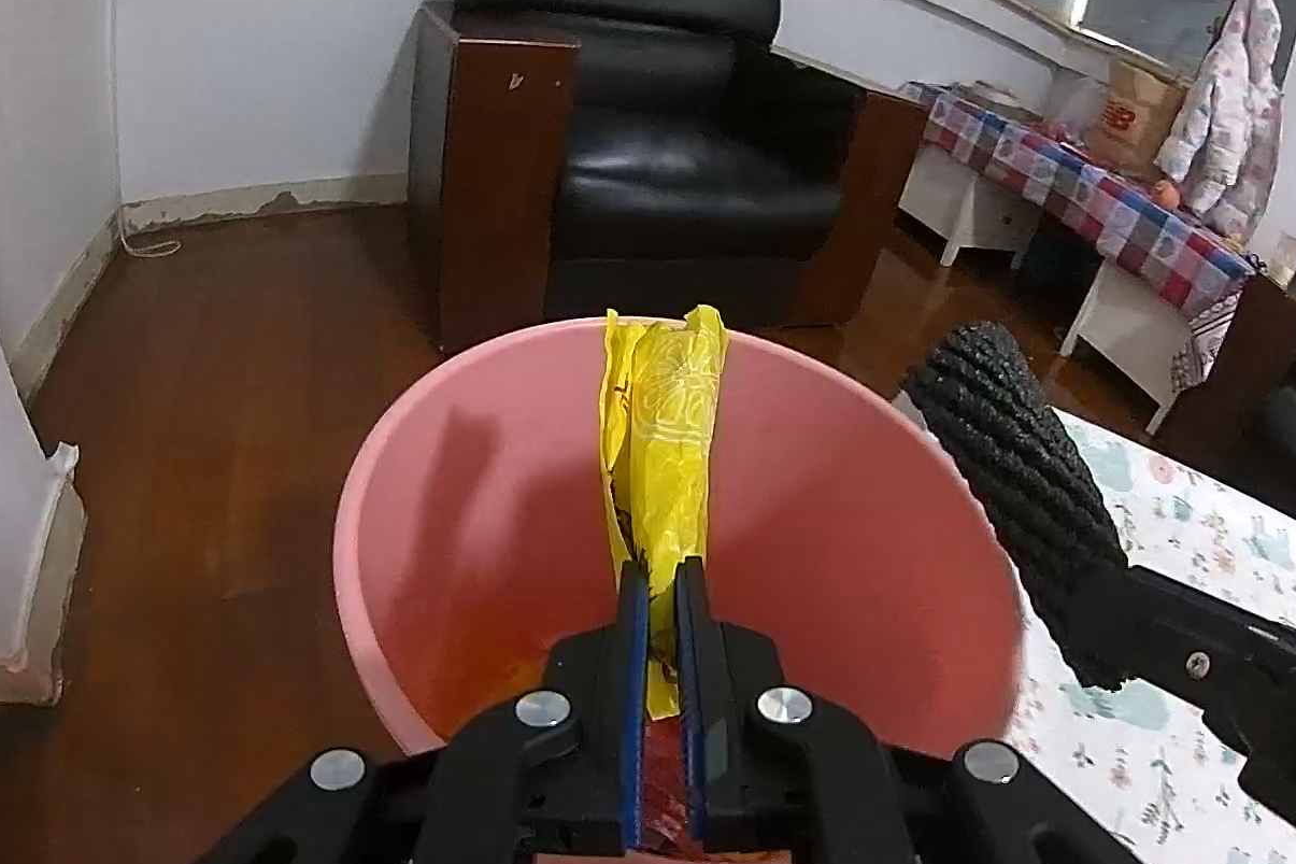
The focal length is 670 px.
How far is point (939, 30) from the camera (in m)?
1.835
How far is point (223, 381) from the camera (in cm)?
94.5
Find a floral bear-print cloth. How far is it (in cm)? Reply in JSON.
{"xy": [1137, 759], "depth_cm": 18.9}
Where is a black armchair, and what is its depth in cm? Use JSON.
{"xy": [616, 142], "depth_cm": 110.8}
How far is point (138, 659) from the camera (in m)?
0.555
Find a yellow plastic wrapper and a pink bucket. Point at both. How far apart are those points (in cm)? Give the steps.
Yellow plastic wrapper: at (665, 366), depth ≈ 14.8 cm
Pink bucket: at (850, 540), depth ≈ 28.2 cm
Offset across the image ≈ 10.6 cm
Depth offset = 28.2 - 14.8 = 13.4 cm
Straight-line distance = √(offset across the image² + depth offset²) = √(10.6² + 13.4²) = 17.1 cm
